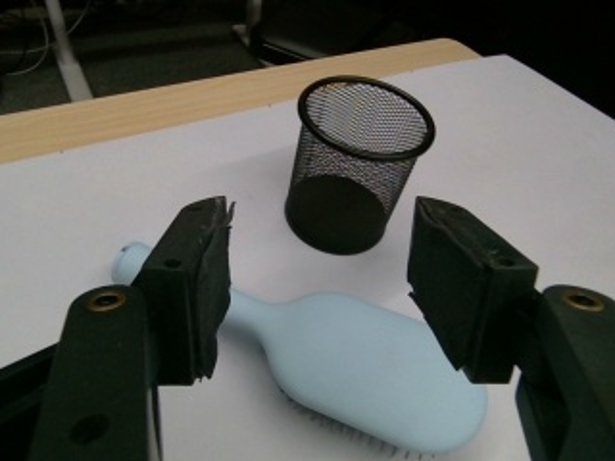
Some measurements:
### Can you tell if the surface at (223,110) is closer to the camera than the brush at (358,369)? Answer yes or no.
No.

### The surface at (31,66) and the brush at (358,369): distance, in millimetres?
1758 millimetres.

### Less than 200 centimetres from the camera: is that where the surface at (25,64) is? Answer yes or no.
Yes.

